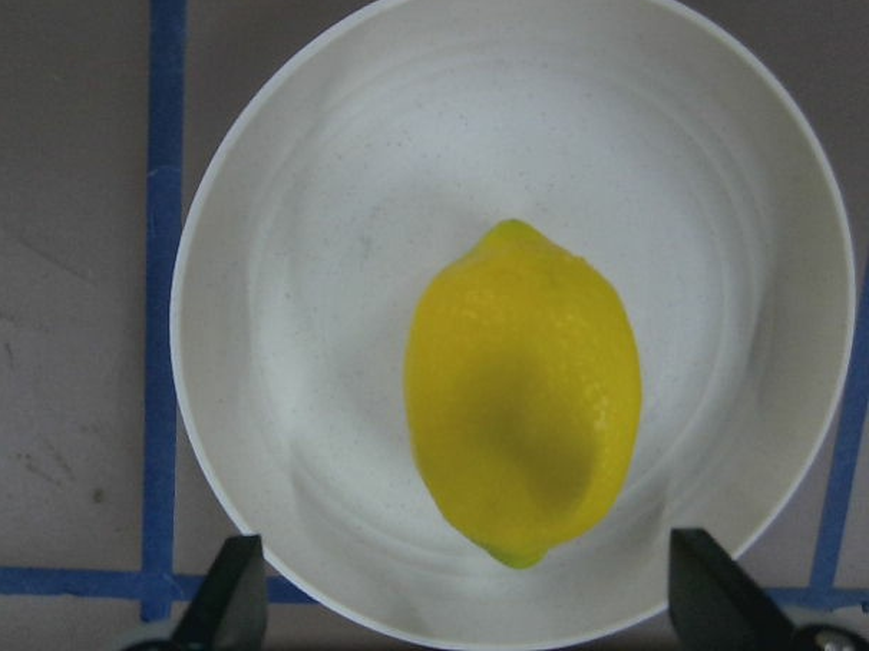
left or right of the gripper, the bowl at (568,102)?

I'd say right.

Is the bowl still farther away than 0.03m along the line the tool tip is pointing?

Yes.

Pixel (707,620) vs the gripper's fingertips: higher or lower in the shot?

Pixel (707,620) is lower in the shot.

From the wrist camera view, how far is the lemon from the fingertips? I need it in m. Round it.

About 0.04m from the lemon.

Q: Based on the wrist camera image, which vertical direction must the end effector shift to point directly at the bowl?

Nudge it up.

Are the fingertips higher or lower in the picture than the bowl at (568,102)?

In the picture, the fingertips appear lower than the bowl at (568,102).

